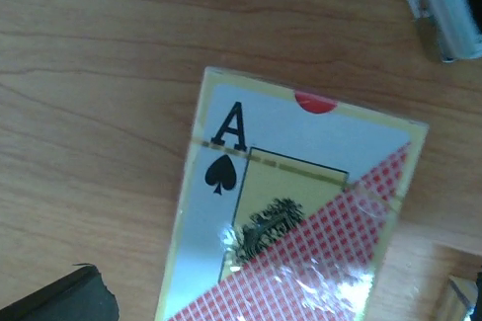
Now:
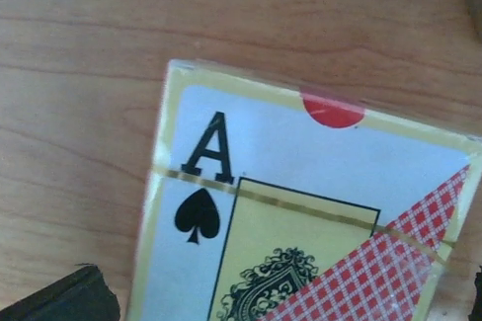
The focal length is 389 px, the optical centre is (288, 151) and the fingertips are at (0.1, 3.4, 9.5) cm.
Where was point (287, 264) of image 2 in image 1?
[282, 210]
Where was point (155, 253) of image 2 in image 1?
[191, 201]
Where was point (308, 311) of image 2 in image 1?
[297, 246]
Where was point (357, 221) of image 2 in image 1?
[332, 180]
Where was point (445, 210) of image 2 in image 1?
[395, 174]
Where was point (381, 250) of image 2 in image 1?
[349, 202]
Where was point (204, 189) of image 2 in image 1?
[227, 155]
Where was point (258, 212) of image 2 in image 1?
[263, 172]
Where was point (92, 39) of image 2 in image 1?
[150, 53]
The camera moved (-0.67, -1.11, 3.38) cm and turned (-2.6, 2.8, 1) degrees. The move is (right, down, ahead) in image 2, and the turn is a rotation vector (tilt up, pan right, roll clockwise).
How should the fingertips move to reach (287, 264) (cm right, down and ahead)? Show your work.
Match in image 1: (282, 210)
Lens distortion: small
Corrected for the turn = (282, 210) rotated by (2.6, -2.8, -1) degrees = (264, 192)
Disparity in y = 192 - 264 = -72 px
Pixels from centre = 192 - 151 = 41 px
Depth = (focal length · move down - pixels from centre · move ahead) / disparity = (389 · (-1.11) - 41 · 3.38) / (-72) = (-431.79 - 138.58) / (-72) = -570.37 / (-72) = 7.9 cm
Right of the camera = (x - centre x) · depth / focal length = (287 - 288) · 7.9 / 389 = 0.0 cm
Down from the camera = (y - centre y) · depth / focal length = (264 - 151) · 7.9 / 389 = 2.3 cm
From the fingertips = (right, down, depth) - fingertips = (0.0, 2.3, 7.9) - (0.1, 3.4, 9.5) = (-0.1, -1.1, -1.6) cm
Would closing now pinch that exact spot? maybe
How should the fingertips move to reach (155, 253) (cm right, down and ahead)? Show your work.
Match in image 1: (191, 201)
Lens distortion: small
Corrected for the turn = (191, 201) rotated by (2.6, -2.8, -1) degrees = (172, 186)
Disparity in y = 186 - 253 = -67 px
Pixels from centre = 186 - 151 = 35 px
Depth = (focal length · move down - pixels from centre · move ahead) / disparity = (389 · (-1.11) - 35 · 3.38) / (-67) = (-431.79 - 118.3) / (-67) = -550.09 / (-67) = 8.2 cm
Right of the camera = (x - centre x) · depth / focal length = (155 - 288) · 8.2 / 389 = -2.8 cm
Down from the camera = (y - centre y) · depth / focal length = (253 - 151) · 8.2 / 389 = 2.2 cm
From the fingertips = (right, down, depth) - fingertips = (-2.8, 2.2, 8.2) - (0.1, 3.4, 9.5) = (-2.9, -1.2, -1.3) cm
Would closing now pinch that exact spot? maybe
